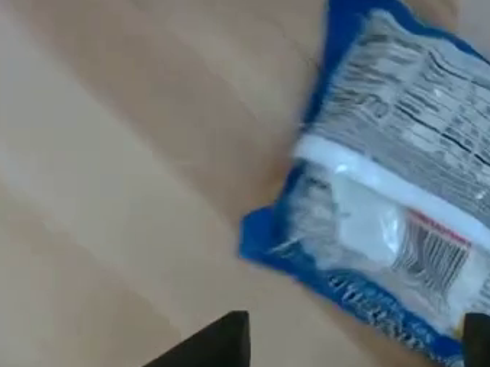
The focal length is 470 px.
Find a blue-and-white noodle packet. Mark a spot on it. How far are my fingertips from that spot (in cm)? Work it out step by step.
Where the fingertips would meet: at (362, 333), depth ≈ 10.9 cm
Blue-and-white noodle packet: at (451, 164), depth ≈ 16.4 cm
Ahead = object depth - fingertip depth = 16.4 - 10.9 = 5.5 cm
Right of the fingertips ≈ 3.7 cm
Down from the fingertips ≈ -4.9 cm
Total distance = sqrt(ahead^2 + right^2 + down^2) = sqrt(5.5^2 + 3.7^2 + (-4.9)^2) = 8.2 cm
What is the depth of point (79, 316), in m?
0.169
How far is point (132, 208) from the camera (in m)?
0.169
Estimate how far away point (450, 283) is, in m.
0.169
